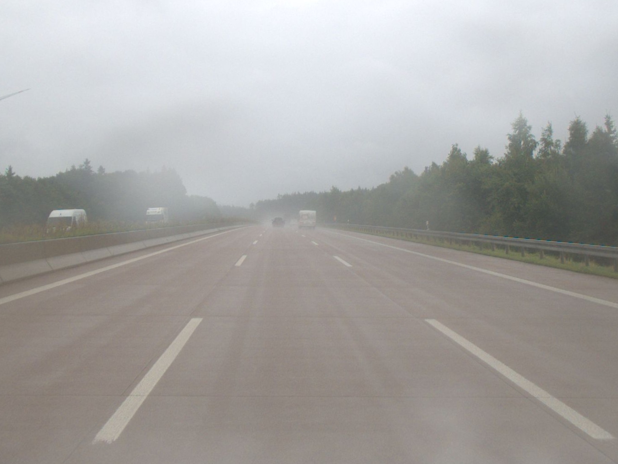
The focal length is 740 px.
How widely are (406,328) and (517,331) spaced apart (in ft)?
5.01

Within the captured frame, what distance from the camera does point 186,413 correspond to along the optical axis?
5796mm

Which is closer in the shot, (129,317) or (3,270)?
(129,317)

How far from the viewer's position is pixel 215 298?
1374cm

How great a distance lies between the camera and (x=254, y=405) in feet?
20.0

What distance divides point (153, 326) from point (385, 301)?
4931mm

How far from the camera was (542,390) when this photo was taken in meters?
6.70

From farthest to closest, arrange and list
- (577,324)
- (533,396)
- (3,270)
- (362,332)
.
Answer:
(3,270) → (577,324) → (362,332) → (533,396)

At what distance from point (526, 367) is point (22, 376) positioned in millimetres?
5005

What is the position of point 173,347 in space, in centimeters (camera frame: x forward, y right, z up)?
(858, -156, -127)

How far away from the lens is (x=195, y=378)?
280 inches

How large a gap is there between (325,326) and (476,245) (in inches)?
1100

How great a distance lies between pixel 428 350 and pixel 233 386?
2.65 metres

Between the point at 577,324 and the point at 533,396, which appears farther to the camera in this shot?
the point at 577,324

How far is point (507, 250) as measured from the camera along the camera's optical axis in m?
31.2

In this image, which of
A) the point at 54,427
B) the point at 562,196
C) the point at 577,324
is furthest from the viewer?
the point at 562,196

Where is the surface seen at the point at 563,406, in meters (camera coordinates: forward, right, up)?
(6.12, 2.08, -1.36)

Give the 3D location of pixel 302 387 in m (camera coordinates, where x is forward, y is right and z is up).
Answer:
(6.77, -0.06, -1.34)

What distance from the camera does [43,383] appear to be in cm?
681

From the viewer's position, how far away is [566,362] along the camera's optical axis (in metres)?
8.00

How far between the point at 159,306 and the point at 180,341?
340 centimetres

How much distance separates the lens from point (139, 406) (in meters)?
5.99

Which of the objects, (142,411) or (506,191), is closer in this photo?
(142,411)
